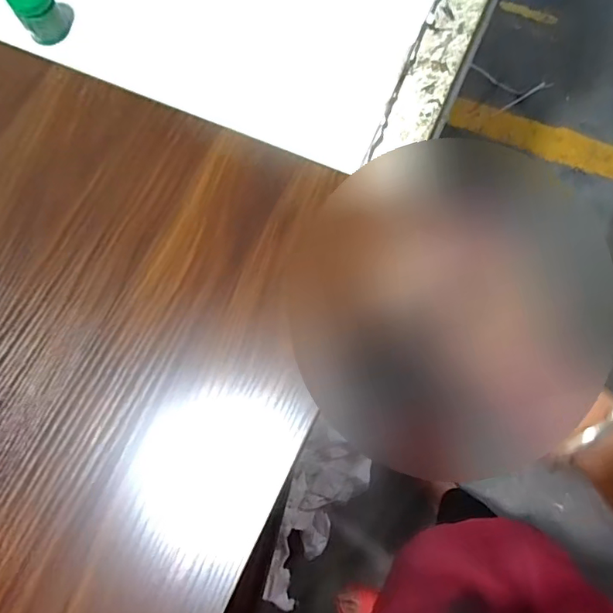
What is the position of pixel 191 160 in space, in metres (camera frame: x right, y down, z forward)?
(-0.078, -0.099, 0.366)

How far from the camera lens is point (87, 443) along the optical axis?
309mm

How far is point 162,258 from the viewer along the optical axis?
13.68 inches

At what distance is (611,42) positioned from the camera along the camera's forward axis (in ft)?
5.817

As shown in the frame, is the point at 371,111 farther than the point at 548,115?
No

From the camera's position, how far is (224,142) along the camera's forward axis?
36.6 centimetres

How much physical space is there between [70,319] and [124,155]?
120 mm

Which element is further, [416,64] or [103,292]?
[416,64]

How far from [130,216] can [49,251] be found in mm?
56

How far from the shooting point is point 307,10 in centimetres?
56.1

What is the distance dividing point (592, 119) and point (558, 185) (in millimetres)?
349

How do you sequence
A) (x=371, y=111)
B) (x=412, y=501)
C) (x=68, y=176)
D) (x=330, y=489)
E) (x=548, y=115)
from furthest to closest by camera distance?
(x=548, y=115) → (x=412, y=501) → (x=330, y=489) → (x=371, y=111) → (x=68, y=176)

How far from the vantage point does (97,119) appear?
38.3 cm

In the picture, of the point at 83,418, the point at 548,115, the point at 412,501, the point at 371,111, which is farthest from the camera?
the point at 548,115

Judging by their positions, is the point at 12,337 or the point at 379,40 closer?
the point at 12,337

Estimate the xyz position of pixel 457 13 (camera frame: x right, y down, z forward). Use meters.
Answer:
(0.159, -0.307, 0.548)

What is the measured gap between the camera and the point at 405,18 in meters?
0.542

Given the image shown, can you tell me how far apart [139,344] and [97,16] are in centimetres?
42.5

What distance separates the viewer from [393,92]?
515mm

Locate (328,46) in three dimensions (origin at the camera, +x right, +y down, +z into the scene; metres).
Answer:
(0.024, -0.266, 0.544)

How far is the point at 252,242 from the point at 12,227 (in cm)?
16.2

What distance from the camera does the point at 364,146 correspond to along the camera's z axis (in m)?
0.492

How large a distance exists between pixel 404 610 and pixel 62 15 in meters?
0.758
